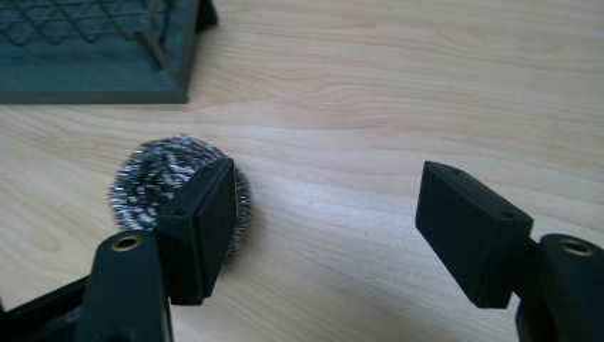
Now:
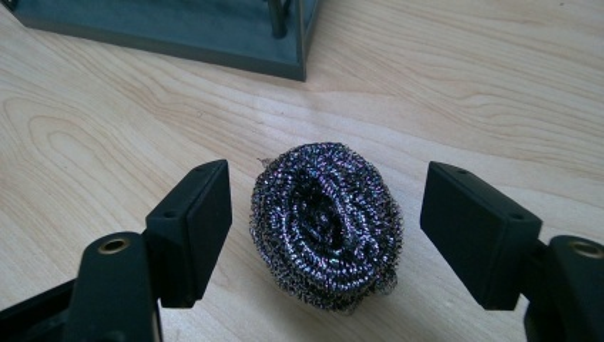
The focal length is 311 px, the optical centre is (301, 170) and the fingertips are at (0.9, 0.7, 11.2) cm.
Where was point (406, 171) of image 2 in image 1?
[271, 156]
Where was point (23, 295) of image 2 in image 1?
out of view
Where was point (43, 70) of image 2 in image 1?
out of view
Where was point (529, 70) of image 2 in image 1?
[368, 60]
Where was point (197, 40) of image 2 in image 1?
[90, 86]
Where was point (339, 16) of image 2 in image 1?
[216, 47]
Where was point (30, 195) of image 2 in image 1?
out of view
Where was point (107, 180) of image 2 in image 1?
[10, 218]
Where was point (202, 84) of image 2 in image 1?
[100, 122]
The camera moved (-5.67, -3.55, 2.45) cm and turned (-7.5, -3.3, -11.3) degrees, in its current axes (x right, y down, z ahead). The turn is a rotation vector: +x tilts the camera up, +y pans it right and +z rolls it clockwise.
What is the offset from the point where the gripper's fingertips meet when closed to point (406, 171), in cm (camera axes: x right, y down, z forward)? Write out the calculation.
Same point in image 1: (271, 156)
Lens distortion: small
Without the rotation = (271, 156) rotated by (7.5, 3.3, 11.3) degrees = (296, 111)
Disparity in x = 296 - 406 = -110 px
Pixels from centre = 296 - 301 = -5 px
Depth = (focal length · move right - pixels from centre · move ahead) / disparity = (311 · (-5.67) - (-5) · 2.45) / (-110) = (-1763.37 - (-12.25)) / (-110) = -1751.12 / (-110) = 15.9 cm
Right of the camera = (x - centre x) · depth / focal length = (406 - 301) · 15.9 / 311 = 5.4 cm
Down from the camera = (y - centre y) · depth / focal length = (171 - 170) · 15.9 / 311 = 0.1 cm
Offset = (right, down, depth) - fingertips = (5.4, 0.1, 15.9) - (0.9, 0.7, 11.2) = (4.5, -0.6, 4.7) cm
Between the fingers? no
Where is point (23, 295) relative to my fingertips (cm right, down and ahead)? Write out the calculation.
Same point in image 1: out of view, so can't triangulate
Estimated depth ≈ 15.0 cm
Right of the camera = (x - centre x) · depth / focal length = (23 - 301) · 15.0 / 311 = -13.4 cm
Down from the camera = (y - centre y) · depth / focal length = (295 - 170) · 15.0 / 311 = 6.0 cm
Offset = (right, down, depth) - fingertips = (-13.4, 6.0, 15.0) - (0.9, 0.7, 11.2) = (-14.3, 5.3, 3.8) cm
Between the fingers? no
